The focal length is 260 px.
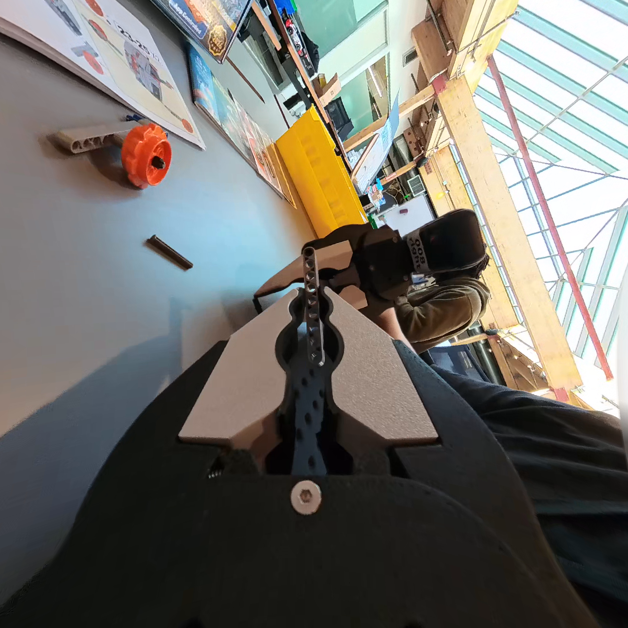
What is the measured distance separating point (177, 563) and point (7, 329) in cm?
11.2

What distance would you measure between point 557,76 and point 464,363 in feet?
22.66

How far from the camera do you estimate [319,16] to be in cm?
435.0

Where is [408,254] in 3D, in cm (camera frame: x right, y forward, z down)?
(9.8, 27.3, -6.2)

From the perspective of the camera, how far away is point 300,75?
2.26 metres

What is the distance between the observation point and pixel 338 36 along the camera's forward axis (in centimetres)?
483.2

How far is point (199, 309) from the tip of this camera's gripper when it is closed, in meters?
0.09

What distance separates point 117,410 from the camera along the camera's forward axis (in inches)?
4.70

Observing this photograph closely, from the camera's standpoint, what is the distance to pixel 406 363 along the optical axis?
0.281 feet

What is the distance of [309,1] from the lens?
404.3cm

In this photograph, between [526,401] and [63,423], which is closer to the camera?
[63,423]

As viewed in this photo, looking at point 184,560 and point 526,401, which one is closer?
point 184,560

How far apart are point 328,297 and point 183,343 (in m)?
0.10

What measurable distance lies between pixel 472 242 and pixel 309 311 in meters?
0.14

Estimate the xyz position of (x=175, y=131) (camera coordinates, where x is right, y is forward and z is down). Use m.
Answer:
(-0.127, 0.242, -0.168)

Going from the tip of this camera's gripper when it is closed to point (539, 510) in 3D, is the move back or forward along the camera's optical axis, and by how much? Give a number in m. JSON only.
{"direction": "forward", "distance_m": 0.076}

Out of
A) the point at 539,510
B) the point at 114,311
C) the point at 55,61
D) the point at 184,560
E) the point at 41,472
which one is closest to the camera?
the point at 184,560

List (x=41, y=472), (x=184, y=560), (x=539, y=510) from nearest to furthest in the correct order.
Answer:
(x=184, y=560) < (x=41, y=472) < (x=539, y=510)

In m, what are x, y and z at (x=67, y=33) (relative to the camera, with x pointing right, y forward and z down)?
(-0.153, 0.163, -0.174)

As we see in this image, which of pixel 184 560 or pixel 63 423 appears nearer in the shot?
pixel 184 560

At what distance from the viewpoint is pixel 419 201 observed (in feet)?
12.30

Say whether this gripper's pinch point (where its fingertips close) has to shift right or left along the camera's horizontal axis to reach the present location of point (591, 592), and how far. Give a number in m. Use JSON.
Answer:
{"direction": "right", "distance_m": 0.186}

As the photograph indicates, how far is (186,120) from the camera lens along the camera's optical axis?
0.27 m

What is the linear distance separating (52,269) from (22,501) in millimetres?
90

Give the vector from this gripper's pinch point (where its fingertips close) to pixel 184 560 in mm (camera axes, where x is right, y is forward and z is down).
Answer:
(-20, -110, 54)

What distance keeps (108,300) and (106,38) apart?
8.86 inches

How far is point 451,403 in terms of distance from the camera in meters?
0.07
